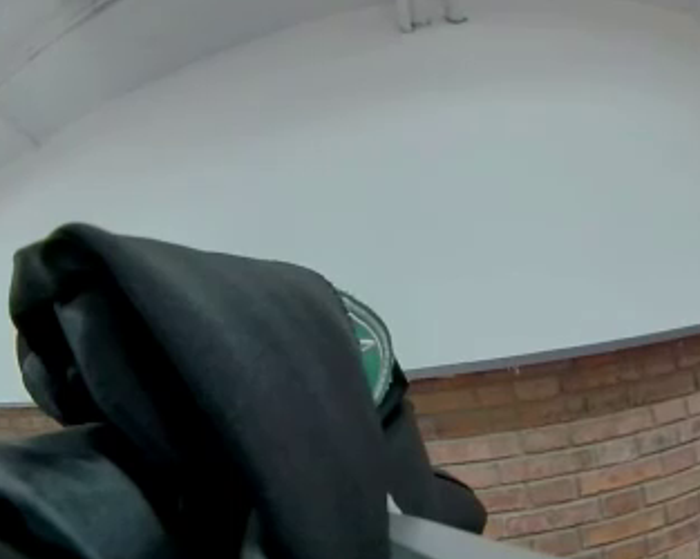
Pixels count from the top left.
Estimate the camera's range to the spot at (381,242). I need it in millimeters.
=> 841 millimeters
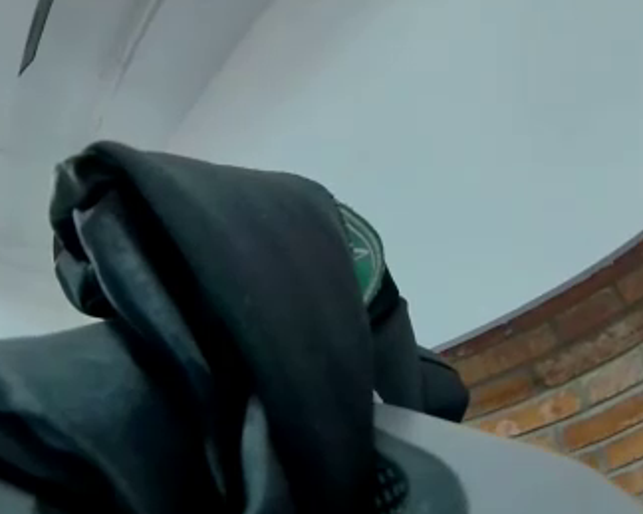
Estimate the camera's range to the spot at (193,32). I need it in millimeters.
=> 1220 millimeters
